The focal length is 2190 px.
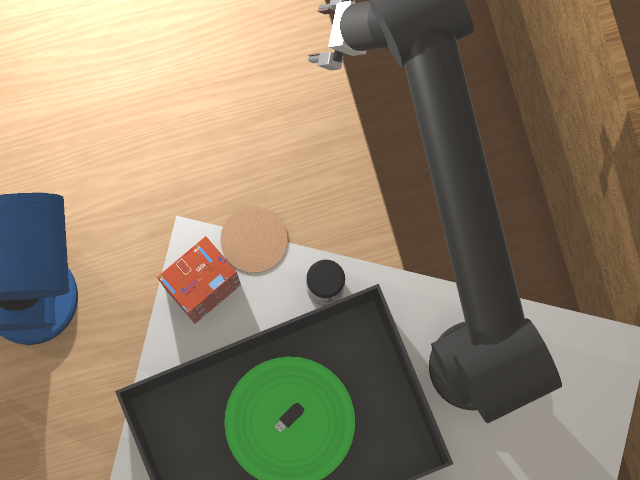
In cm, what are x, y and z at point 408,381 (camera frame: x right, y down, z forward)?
(12.4, 19.8, 306.8)

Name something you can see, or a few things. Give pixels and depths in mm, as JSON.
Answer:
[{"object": "plug", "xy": [289, 417], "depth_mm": 3070}, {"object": "box", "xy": [200, 279], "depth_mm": 2939}]

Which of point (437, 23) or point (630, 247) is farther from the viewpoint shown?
point (630, 247)

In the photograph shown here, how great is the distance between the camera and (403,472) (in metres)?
3.07

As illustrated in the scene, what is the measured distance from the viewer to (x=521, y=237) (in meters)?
3.99

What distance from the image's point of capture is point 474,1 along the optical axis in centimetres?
404.4

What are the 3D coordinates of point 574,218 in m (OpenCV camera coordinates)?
(0.433, -0.037, 3.731)

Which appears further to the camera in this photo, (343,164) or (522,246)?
(522,246)

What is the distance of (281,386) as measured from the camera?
308.3 centimetres

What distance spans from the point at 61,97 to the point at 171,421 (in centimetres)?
49.1

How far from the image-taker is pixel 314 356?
3.09m

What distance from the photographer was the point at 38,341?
3.07 m

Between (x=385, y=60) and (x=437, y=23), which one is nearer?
(x=437, y=23)

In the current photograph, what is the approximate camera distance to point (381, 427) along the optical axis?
10.104 ft

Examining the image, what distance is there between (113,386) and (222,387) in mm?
154

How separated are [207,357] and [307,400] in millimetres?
211

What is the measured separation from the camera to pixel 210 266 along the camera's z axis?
115.81 inches

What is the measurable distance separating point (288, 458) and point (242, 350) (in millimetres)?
167
